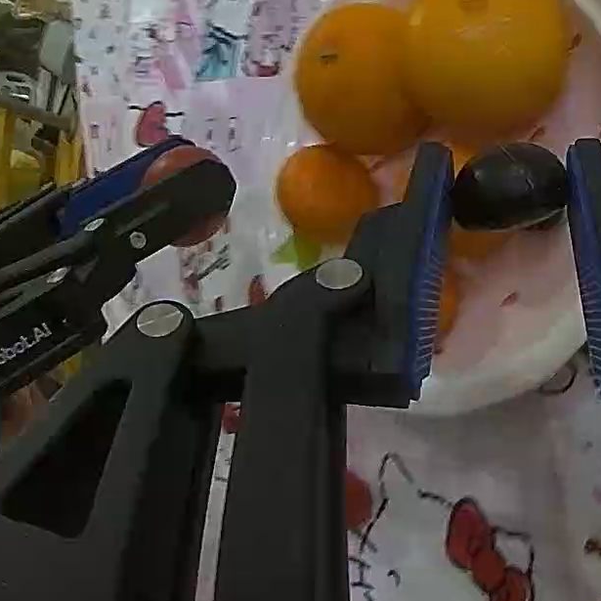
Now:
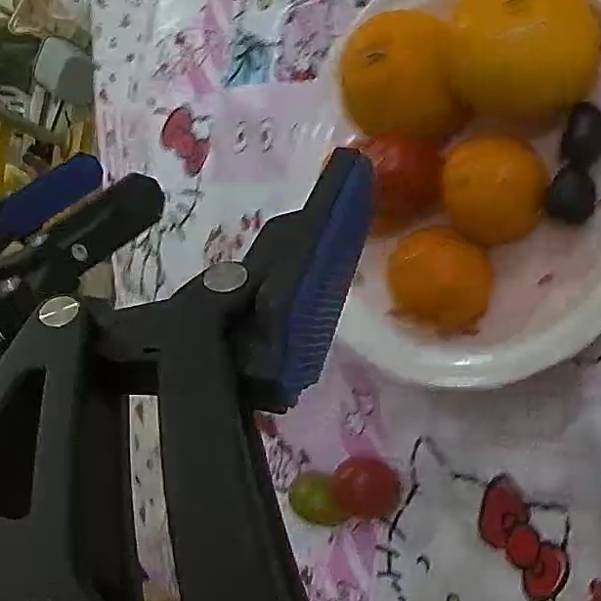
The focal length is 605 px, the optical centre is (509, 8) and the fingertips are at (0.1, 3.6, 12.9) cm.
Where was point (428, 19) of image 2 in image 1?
[387, 13]
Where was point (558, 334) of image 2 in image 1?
[523, 361]
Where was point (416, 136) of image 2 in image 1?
[372, 140]
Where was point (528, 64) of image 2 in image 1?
[485, 65]
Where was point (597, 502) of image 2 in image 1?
[560, 536]
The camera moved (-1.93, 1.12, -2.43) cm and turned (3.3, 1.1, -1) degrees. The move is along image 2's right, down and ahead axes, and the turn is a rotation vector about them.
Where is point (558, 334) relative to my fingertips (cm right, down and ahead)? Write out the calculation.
Match in image 1: (523, 361)
Lens distortion: too large to triangulate
Depth by eye ≈ 18.8 cm
Right of the camera ≈ 1.7 cm
Down from the camera ≈ 11.4 cm
From the fingertips = (right, down, depth) − fingertips = (1.7, 11.4, 18.8) − (0.1, 3.6, 12.9) = (1.6, 7.8, 5.9) cm
Between the fingers? no
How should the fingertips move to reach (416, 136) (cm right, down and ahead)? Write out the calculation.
Match in image 1: (372, 140)
Lens distortion: small
With the camera's turn undone = (372, 140) rotated by (-3.3, -1.1, 1) degrees = (355, 175)
Shift in x = 355 − 416 = -61 px
Pixels from centre = 355 − 509 = -154 px
Depth = (focal length × move right − pixels from centre × move ahead) ÷ shift = (605 × (-1.93) − (-154) × (-2.43)) ÷ (-61) = (-1167.65 − 374.22) ÷ (-61) = -1541.87 ÷ (-61) = 25.3 cm
Right of the camera ≈ -4.0 cm
Down from the camera ≈ 5.5 cm
From the fingertips = (right, down, depth) − fingertips = (-4.0, 5.5, 25.3) − (0.1, 3.6, 12.9) = (-4.1, 1.9, 12.4) cm
Between the fingers? no
